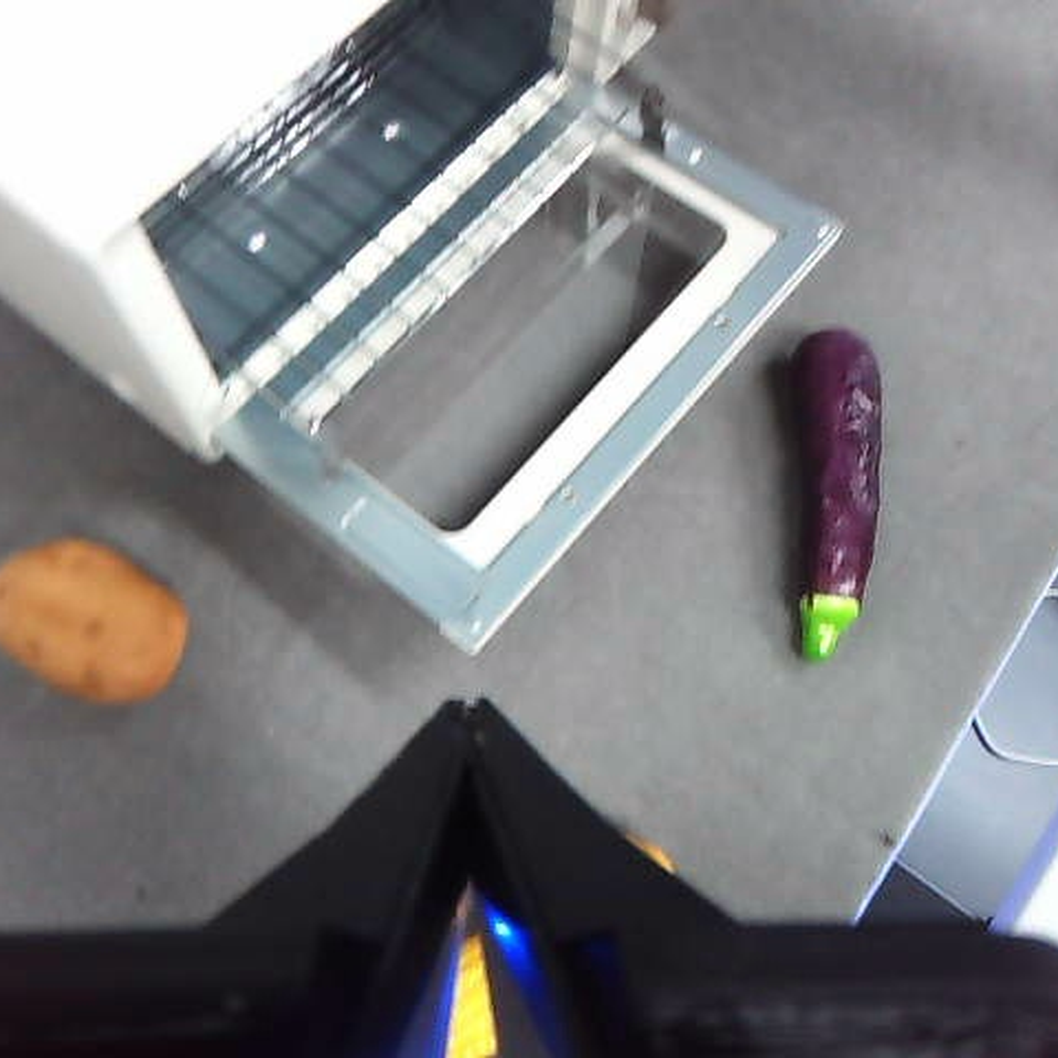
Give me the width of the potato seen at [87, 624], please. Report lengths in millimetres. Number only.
91
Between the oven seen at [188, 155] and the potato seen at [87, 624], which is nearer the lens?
oven
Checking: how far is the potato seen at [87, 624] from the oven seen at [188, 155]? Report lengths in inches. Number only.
8.2
